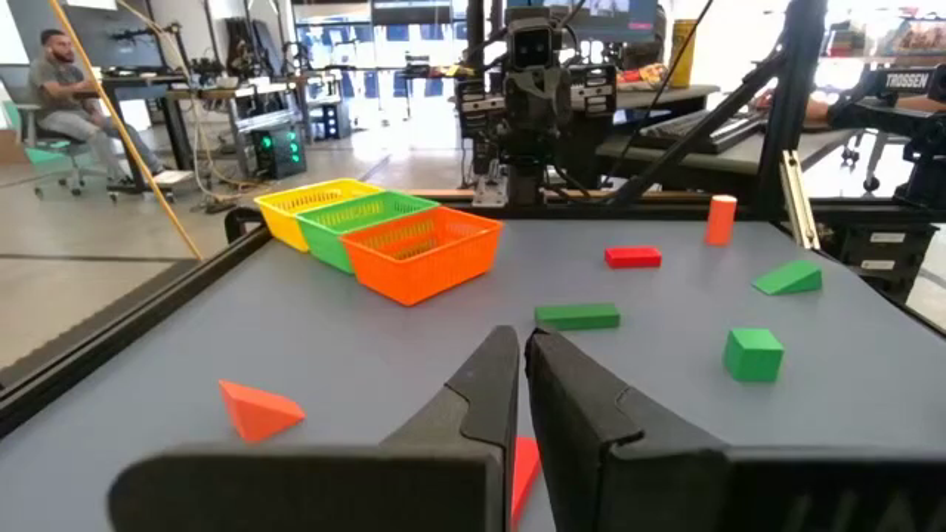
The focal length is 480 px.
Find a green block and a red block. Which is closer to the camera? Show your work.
Green block: pixel (754, 348), depth: about 35.1 cm
Red block: pixel (623, 257), depth: about 55.1 cm
Compare the depths: 35.1 < 55.1
Answer: green block
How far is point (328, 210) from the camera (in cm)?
61.4
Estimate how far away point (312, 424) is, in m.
0.330
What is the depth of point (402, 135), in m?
4.666
